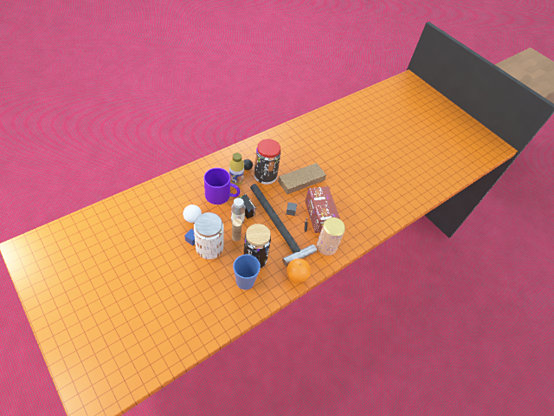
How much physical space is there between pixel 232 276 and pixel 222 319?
5.29 inches

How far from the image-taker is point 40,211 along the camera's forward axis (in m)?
2.036

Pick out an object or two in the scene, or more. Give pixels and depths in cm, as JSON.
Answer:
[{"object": "hammer", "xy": [283, 230], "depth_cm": 130.2}, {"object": "box", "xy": [248, 206], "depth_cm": 131.4}, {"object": "jar", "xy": [209, 235], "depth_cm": 113.6}]

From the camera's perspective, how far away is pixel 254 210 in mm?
1325

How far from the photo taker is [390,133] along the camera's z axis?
166.6 cm

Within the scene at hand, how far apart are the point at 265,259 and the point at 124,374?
47.2 centimetres

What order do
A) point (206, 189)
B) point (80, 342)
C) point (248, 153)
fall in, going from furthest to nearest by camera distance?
1. point (248, 153)
2. point (206, 189)
3. point (80, 342)

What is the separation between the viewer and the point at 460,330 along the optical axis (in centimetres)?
189.6

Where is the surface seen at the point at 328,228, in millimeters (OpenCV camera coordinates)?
(151, 60, 1205)

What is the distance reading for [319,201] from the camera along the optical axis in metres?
1.324

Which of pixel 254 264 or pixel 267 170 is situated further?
pixel 267 170

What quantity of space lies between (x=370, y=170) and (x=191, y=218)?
0.684 metres

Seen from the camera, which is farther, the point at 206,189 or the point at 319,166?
the point at 319,166

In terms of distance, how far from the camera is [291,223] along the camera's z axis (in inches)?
53.22

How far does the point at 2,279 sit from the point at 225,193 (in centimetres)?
120.2

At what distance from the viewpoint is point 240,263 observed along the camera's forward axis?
1.171 meters

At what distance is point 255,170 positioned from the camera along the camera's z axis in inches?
55.43

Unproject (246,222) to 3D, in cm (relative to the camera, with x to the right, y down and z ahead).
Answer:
(-10.0, 4.6, 133.5)
